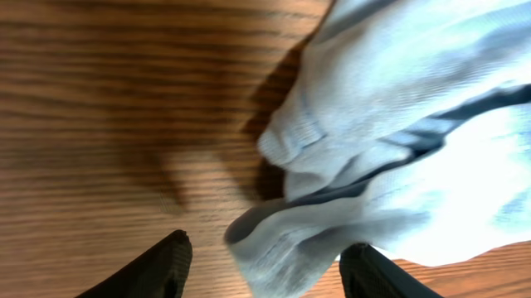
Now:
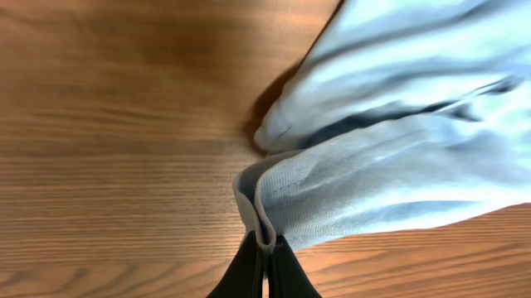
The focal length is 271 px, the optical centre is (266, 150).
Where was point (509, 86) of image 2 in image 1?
out of view
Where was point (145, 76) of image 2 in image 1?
[58, 33]
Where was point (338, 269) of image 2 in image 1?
out of view
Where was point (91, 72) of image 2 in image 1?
out of view
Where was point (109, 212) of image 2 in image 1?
[35, 255]
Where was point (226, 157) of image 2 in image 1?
[209, 166]
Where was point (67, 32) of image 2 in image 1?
out of view
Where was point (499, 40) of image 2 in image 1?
out of view
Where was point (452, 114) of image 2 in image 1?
out of view
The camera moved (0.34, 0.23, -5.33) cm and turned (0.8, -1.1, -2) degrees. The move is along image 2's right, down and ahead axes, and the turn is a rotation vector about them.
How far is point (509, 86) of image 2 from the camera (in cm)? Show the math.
Match in image 1: out of view, so can't triangulate
Estimated depth ≈ 13.9 cm
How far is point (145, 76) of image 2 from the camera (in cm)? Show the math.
Match in image 1: (58, 33)
Lens distortion: small
Without the rotation = (58, 33) rotated by (-0.8, 1.1, 2) degrees = (71, 32)
Disparity in x = 71 - 145 = -74 px
Pixels from centre = 71 - 266 = -195 px
Depth = (focal length * move right - pixels from centre * move ahead) / disparity = (271 * 0.34 - (-195) * (-5.33)) / (-74) = (92.14 - 1039.35) / (-74) = -947.21 / (-74) = 12.8 cm
